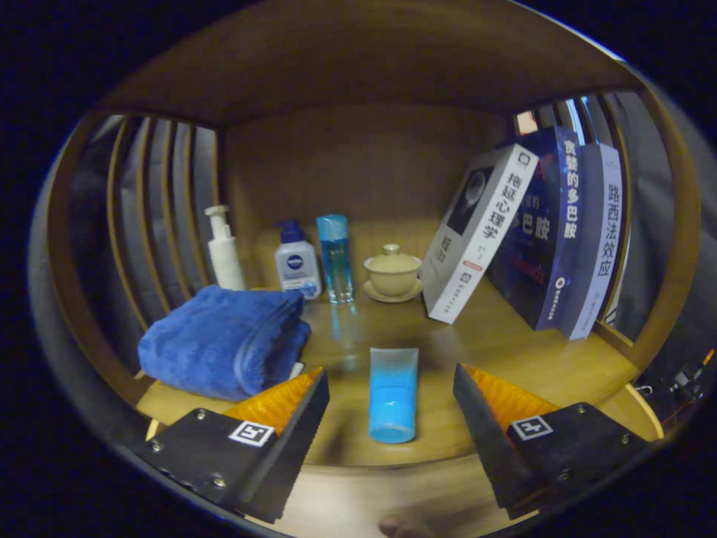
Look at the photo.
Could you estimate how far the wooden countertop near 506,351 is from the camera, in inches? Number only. 7.8
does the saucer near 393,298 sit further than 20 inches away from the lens no
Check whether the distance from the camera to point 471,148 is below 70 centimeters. yes
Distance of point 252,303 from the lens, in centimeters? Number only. 23.5
